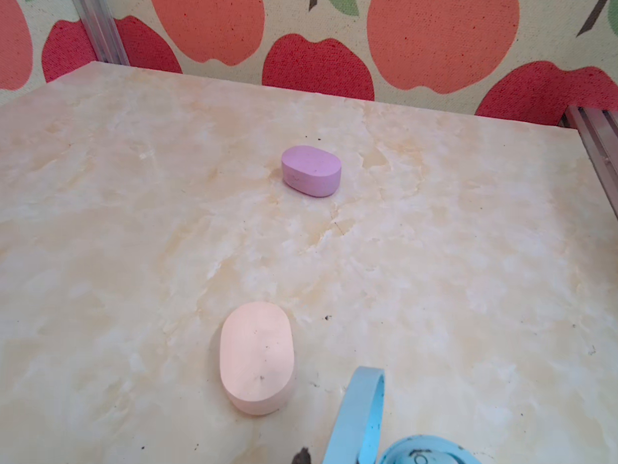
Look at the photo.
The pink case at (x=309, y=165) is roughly 5.6 cm across.
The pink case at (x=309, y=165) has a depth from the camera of 30.4 cm.
